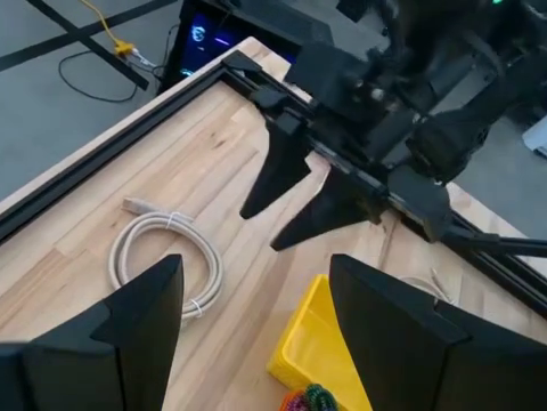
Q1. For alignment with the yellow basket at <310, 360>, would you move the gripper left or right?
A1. right

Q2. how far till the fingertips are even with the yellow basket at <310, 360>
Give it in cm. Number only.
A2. 23.9

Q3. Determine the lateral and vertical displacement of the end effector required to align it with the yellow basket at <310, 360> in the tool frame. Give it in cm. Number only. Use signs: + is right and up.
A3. (8.5, -24.9)

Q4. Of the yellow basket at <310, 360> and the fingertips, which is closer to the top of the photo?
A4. the fingertips

